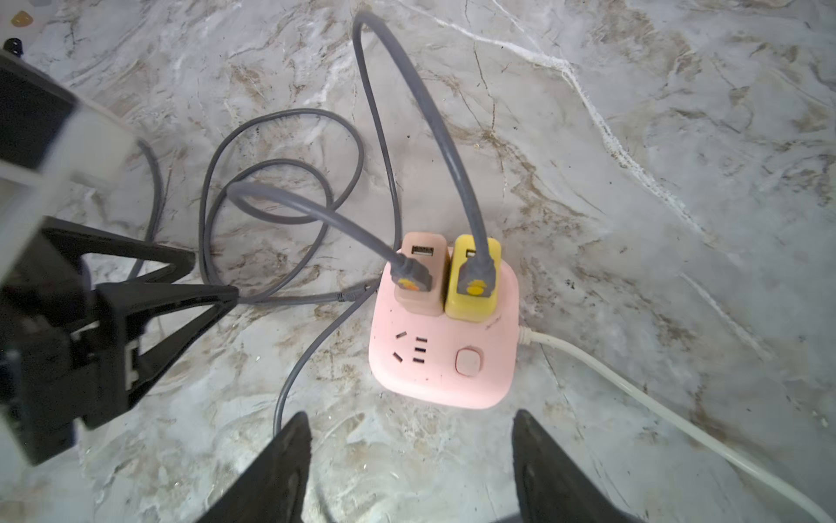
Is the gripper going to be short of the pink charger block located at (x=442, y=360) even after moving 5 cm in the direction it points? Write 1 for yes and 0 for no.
1
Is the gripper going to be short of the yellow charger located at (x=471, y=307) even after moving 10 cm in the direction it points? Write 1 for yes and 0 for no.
0
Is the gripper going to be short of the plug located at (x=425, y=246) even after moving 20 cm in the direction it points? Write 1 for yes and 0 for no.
0
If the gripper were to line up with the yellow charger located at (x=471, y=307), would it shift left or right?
Right.
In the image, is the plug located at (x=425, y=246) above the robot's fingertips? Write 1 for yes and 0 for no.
1.
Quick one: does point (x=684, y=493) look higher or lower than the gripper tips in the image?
Lower.
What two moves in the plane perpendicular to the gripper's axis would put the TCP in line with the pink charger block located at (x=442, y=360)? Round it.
Right 2 cm, down 5 cm.
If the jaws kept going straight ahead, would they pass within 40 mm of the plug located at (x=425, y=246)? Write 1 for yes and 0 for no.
1
